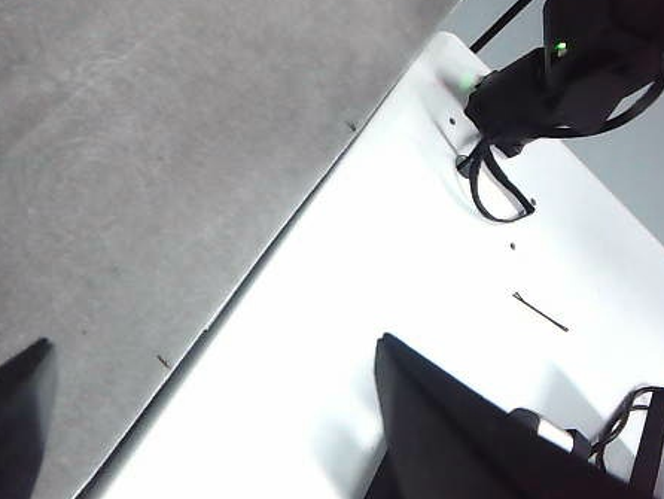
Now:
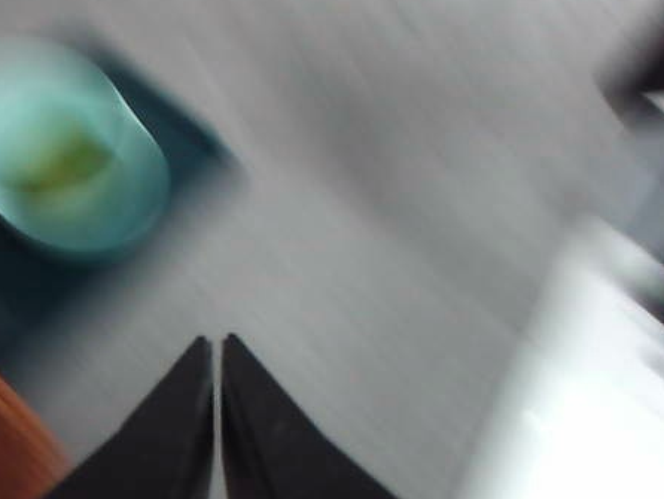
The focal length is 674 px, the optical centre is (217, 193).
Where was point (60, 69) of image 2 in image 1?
out of view
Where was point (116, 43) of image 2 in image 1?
out of view
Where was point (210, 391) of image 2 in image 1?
on the gripper
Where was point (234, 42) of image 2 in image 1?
out of view
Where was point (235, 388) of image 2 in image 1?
on the gripper
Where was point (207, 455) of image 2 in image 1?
on the gripper
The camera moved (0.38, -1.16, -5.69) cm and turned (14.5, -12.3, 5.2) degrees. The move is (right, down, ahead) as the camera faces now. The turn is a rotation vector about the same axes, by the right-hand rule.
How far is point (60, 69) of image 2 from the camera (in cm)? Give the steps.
In image 1: out of view, so can't triangulate
Depth by eye ≈ 53.0 cm
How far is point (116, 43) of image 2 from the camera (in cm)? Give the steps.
In image 1: out of view, so can't triangulate
Depth by eye ≈ 56.3 cm
